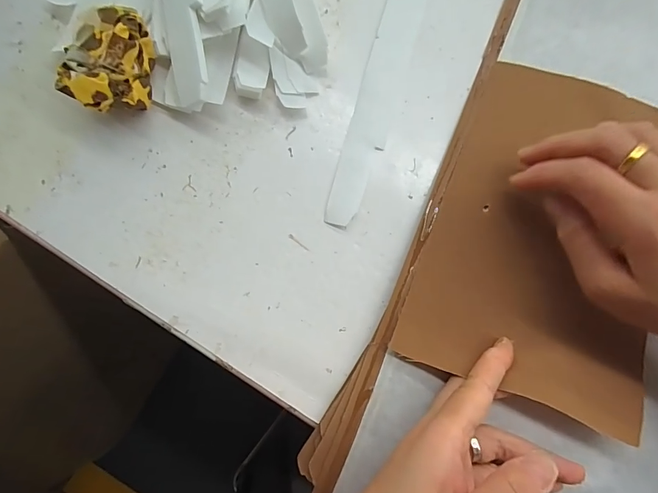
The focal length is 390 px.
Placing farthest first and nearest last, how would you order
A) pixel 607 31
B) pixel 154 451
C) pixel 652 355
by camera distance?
pixel 154 451 > pixel 607 31 > pixel 652 355

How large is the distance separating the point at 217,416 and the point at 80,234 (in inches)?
27.46

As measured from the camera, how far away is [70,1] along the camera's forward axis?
25.5cm

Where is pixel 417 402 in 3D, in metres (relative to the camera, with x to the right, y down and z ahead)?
(0.051, 0.091, 0.229)

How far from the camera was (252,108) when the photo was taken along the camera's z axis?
10.25 inches

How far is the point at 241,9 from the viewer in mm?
245

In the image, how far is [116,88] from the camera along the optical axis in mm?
230

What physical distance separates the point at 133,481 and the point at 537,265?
33.10 inches

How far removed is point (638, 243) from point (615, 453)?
0.13 metres

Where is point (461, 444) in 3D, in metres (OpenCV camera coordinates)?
(0.061, 0.093, 0.184)

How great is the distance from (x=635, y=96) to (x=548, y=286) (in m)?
0.14

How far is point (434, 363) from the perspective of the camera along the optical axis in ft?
0.74

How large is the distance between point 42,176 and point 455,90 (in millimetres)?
276

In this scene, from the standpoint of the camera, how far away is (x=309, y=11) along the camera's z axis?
24.6 centimetres

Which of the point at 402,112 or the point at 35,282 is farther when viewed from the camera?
the point at 35,282

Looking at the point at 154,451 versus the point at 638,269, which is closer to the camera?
the point at 638,269

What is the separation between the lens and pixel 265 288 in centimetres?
24.7

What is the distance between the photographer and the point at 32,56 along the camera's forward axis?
253 mm

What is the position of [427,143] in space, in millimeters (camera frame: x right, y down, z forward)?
(65, -68, 265)

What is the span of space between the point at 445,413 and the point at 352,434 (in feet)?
0.20

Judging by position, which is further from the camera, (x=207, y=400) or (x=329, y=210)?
(x=207, y=400)

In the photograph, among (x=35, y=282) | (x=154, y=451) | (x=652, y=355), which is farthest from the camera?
(x=154, y=451)

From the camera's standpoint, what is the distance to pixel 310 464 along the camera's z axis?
0.743 feet
